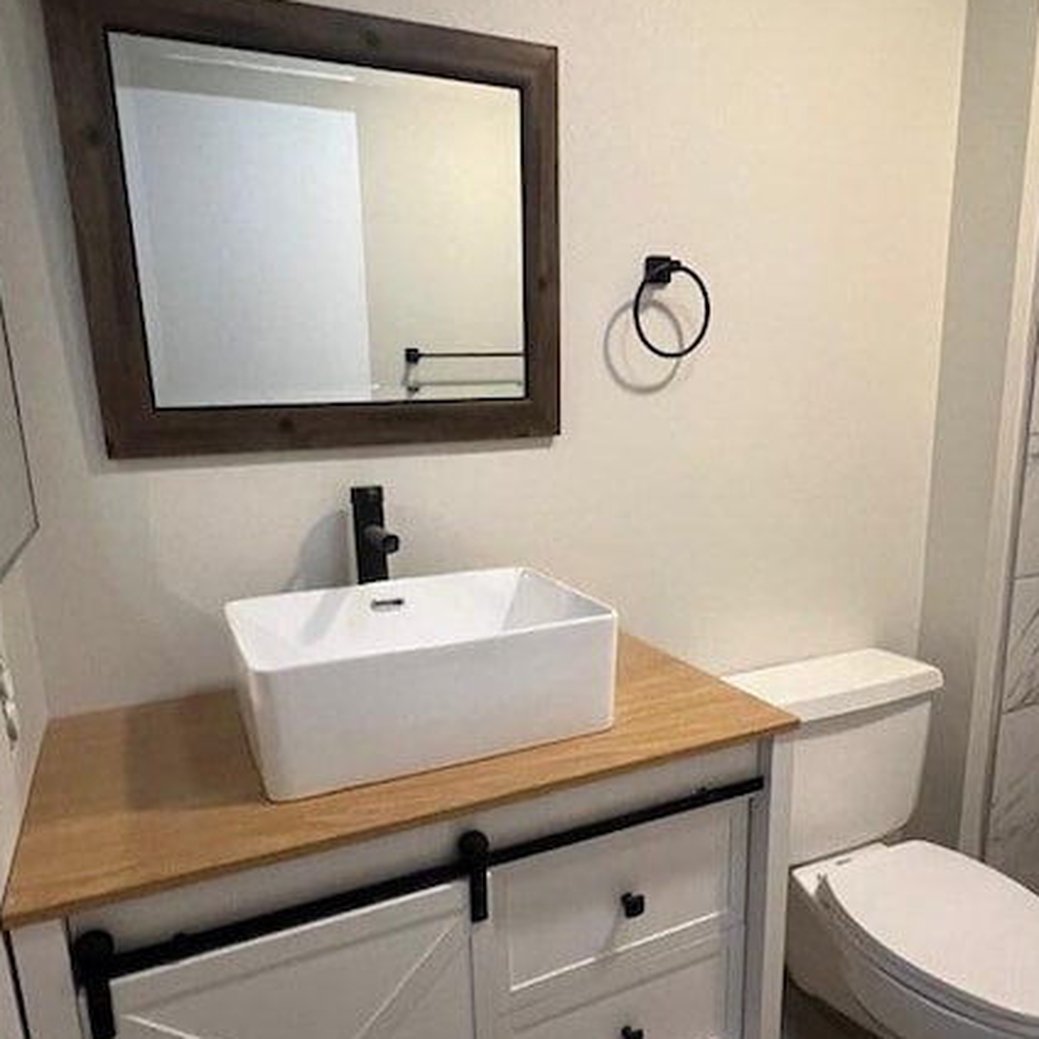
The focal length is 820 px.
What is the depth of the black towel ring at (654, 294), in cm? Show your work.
Edge pixels: (670, 255), (670, 365)
Physical span ≈ 19.6 cm
Span in pixels = 365 - 255 = 110 px
Distance = focal length * physical span / span in pixels = 820 * 19.6 / 110 = 146.1 cm
